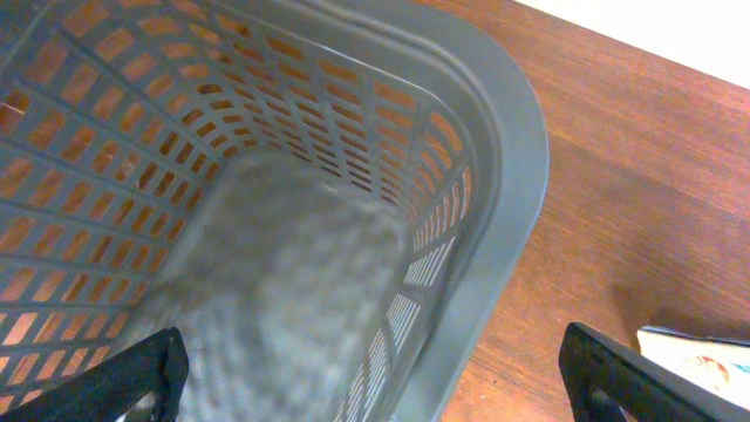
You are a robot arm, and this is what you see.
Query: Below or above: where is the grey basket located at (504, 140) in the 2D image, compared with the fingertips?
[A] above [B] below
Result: [A] above
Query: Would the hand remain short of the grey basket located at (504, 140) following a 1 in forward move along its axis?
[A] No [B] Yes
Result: [B] Yes
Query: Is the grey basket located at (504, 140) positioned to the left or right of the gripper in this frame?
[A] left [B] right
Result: [B] right
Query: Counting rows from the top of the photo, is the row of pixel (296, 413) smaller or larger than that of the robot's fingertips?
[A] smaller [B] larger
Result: [B] larger
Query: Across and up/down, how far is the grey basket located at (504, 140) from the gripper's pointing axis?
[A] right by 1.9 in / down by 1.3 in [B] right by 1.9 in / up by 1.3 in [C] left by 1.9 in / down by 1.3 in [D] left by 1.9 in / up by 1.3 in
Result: [B] right by 1.9 in / up by 1.3 in
